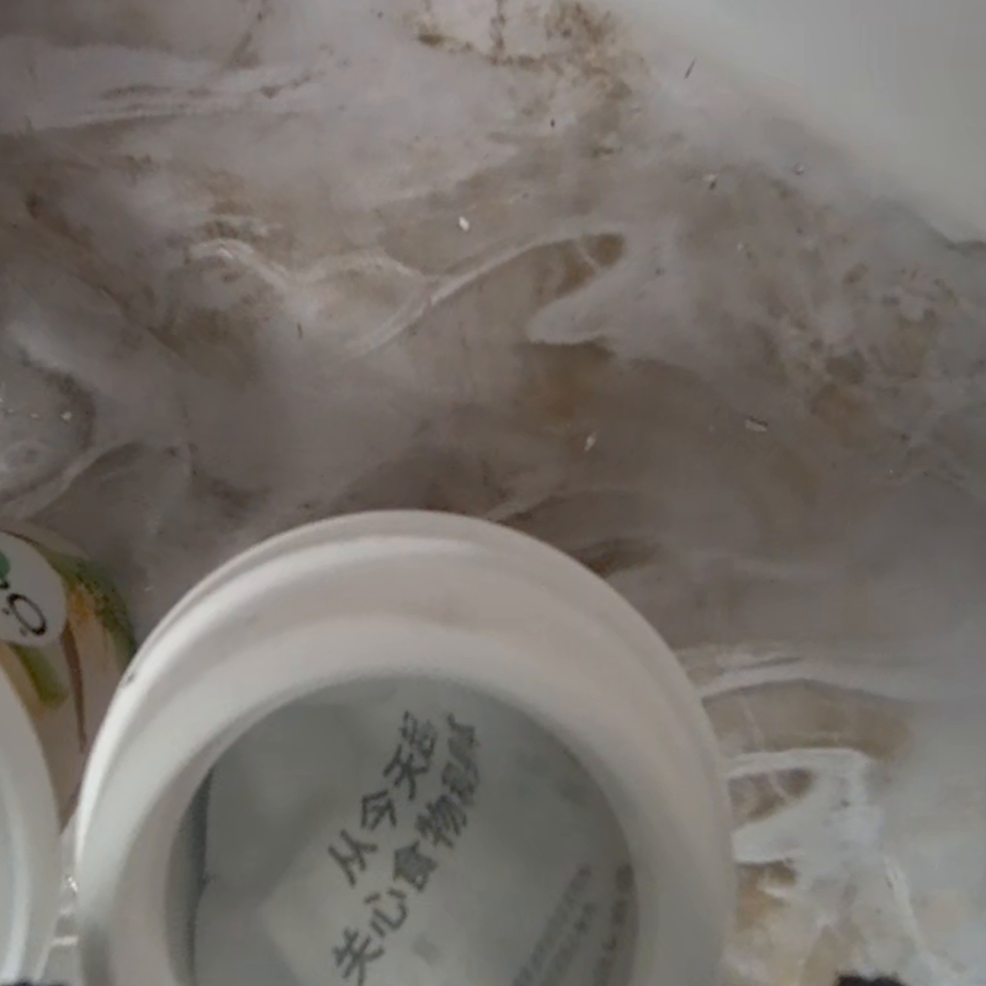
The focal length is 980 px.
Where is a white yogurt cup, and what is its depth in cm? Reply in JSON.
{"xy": [395, 947], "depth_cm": 10.5}
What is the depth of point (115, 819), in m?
0.09
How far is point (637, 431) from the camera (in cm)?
16.8
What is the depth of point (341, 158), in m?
0.16
